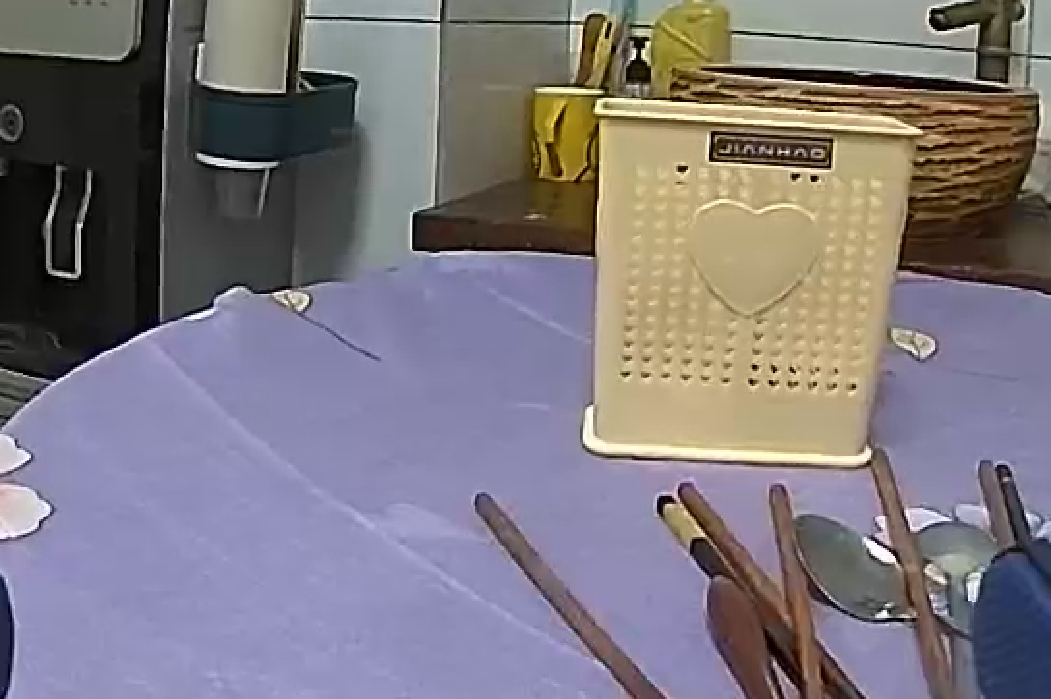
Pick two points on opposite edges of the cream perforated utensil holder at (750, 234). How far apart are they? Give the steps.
Actual size ≈ 13.1 cm
Edge pixels: (597, 277), (890, 292)
Size in the image = √((890 − 597)² + (292 − 277)²) = 293 px
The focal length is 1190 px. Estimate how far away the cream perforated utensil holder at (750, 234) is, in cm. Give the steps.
Distance from the camera = focal length × actual size / size in the image = 1190 × 13.1 / 293 = 53.2 cm
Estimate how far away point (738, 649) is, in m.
0.34
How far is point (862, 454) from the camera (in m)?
0.52
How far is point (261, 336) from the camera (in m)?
0.68
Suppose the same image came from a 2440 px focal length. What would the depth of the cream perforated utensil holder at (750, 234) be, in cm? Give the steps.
Distance from the camera = focal length × actual size / size in the image = 2440 × 13.1 / 293 = 109.1 cm
